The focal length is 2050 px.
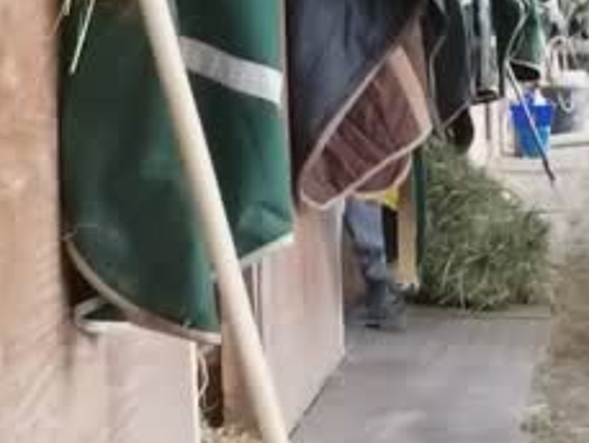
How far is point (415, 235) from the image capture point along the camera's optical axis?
4.80m

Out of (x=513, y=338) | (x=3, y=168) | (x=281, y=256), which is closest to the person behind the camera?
(x=3, y=168)

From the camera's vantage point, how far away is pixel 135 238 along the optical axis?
2.35 m

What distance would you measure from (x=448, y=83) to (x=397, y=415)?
0.81 metres

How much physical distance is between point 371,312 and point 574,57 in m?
10.8

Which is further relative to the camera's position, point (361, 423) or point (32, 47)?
point (361, 423)

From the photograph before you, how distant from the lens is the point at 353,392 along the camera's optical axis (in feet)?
14.7

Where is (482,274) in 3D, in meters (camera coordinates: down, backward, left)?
(0.15, -5.69, -0.52)

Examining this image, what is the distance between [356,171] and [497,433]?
675mm

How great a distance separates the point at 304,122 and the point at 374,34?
0.20m

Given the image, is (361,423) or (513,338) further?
(513,338)

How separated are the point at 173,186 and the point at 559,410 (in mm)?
2276

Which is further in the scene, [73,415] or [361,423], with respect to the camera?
[361,423]

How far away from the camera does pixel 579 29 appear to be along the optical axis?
567 inches

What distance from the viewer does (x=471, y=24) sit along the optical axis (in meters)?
4.95

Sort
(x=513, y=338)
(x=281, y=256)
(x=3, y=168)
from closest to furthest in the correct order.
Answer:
(x=3, y=168) < (x=281, y=256) < (x=513, y=338)

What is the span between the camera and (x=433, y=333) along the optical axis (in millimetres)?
5208

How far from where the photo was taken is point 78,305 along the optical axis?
2408 mm

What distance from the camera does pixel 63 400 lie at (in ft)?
7.79

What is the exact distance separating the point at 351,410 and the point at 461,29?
917mm

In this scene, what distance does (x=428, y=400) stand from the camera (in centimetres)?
439

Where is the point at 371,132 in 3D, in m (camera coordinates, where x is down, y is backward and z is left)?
(-0.16, -3.76, -0.14)

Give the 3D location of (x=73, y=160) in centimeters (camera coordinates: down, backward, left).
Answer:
(-7, -236, 25)
